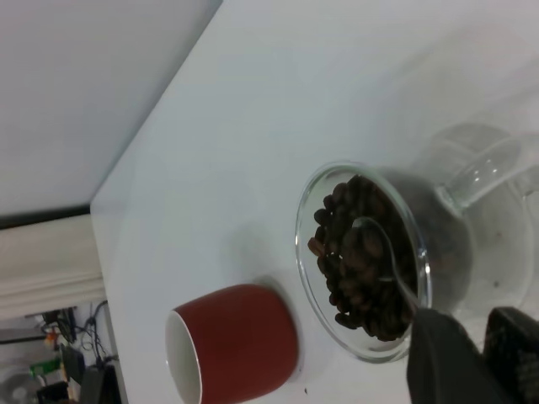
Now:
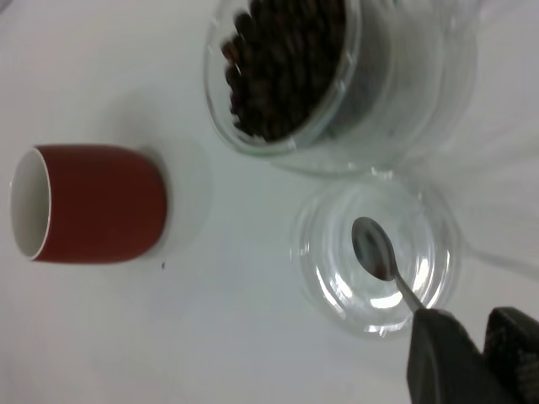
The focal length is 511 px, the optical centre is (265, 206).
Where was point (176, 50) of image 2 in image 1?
[273, 190]
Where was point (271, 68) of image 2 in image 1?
[357, 267]
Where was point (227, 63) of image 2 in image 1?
[317, 260]
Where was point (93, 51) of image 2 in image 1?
[204, 188]
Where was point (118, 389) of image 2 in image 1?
out of view
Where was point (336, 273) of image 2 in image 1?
out of view
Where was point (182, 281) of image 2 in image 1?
out of view
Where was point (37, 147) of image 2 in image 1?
[176, 310]
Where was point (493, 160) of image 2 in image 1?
out of view
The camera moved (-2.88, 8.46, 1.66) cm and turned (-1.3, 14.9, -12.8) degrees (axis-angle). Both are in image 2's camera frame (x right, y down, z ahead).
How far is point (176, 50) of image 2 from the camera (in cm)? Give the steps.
Match in image 1: (273, 190)
Lens distortion: small
Corrected for the turn = (273, 190) rotated by (1.3, -14.9, 12.8) degrees = (143, 165)
Shift in y = 165 − 50 = 115 px
Pixels from centre = 165 − 206 = -41 px
Depth = (focal length × move down − pixels from centre × move ahead) ÷ shift = (511 × 8.46 − (-41) × 1.66) ÷ 115 = (4323.06 − (-68.06)) ÷ 115 = 4391.12 ÷ 115 = 38.2 cm
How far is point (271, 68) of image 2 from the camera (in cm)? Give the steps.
Match in image 1: (357, 267)
Lens distortion: small
Corrected for the turn = (357, 267) rotated by (1.3, -14.9, 12.8) degrees = (210, 259)
Shift in y = 259 − 68 = 191 px
Pixels from centre = 259 − 206 = 53 px
Depth = (focal length × move down − pixels from centre × move ahead) ÷ shift = (511 × 8.46 − 53 × 1.66) ÷ 191 = (4323.06 − 87.98) ÷ 191 = 4235.08 ÷ 191 = 22.2 cm
